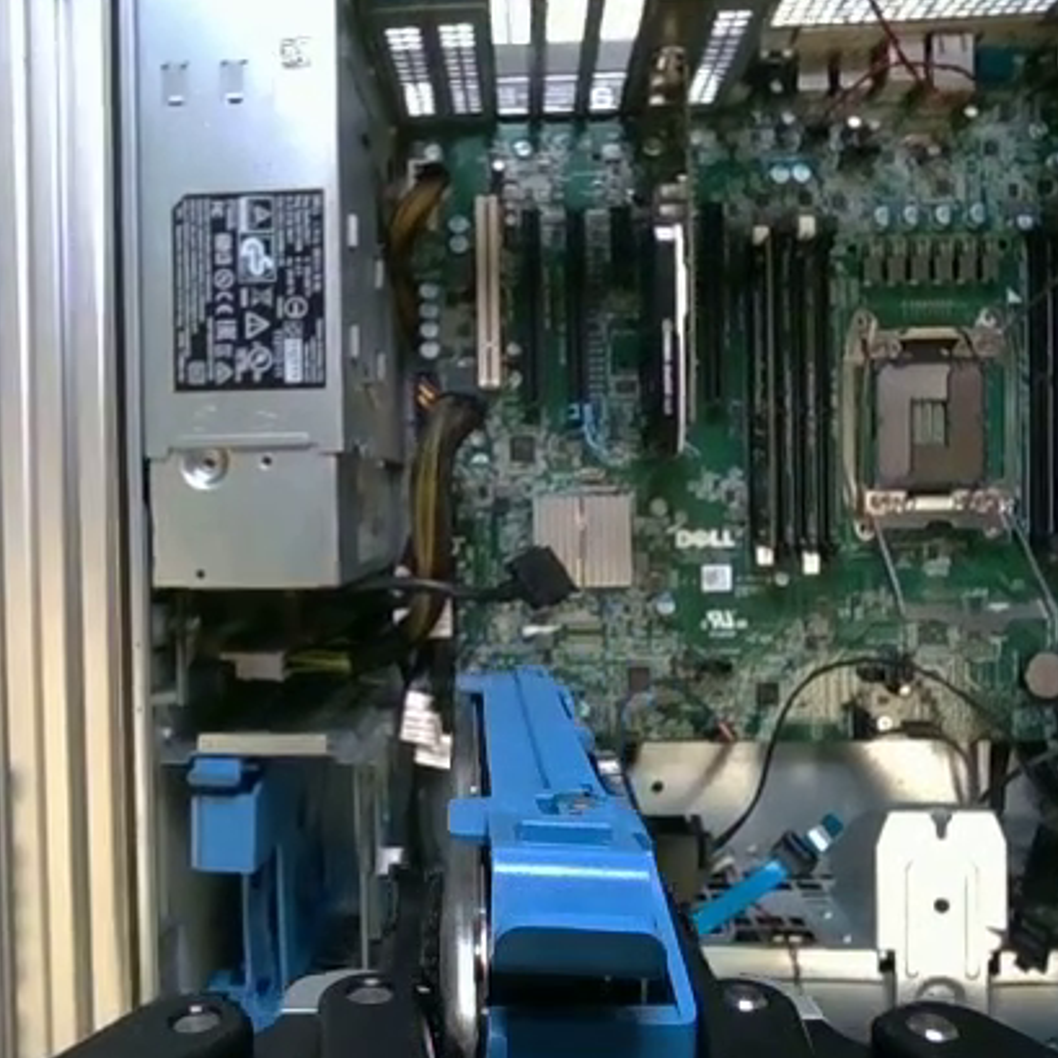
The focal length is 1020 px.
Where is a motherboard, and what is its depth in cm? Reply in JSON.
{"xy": [808, 417], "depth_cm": 45.7}
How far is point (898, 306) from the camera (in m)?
0.46
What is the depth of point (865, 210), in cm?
45.8
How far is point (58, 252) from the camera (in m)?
0.51
